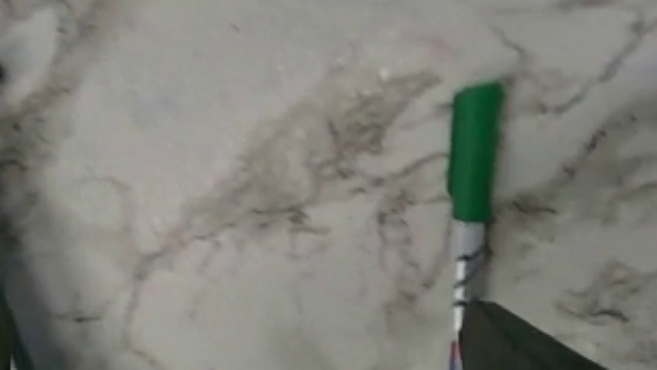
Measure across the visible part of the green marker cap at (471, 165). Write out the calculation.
Real span ≈ 4.1 cm
Edge pixels: (466, 221), (479, 84)
Span in pixels = √((479 - 466)² + (221 - 84)²) = 138 px
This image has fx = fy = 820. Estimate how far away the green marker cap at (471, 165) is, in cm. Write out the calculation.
Depth = focal length × real span / span in pixels = 820 × 4.1 / 138 = 24.4 cm
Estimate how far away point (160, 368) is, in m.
0.32
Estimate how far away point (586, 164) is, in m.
0.24
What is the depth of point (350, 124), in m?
0.27
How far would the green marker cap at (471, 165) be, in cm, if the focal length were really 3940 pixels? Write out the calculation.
Depth = focal length × real span / span in pixels = 3940 × 4.1 / 138 = 117.1 cm
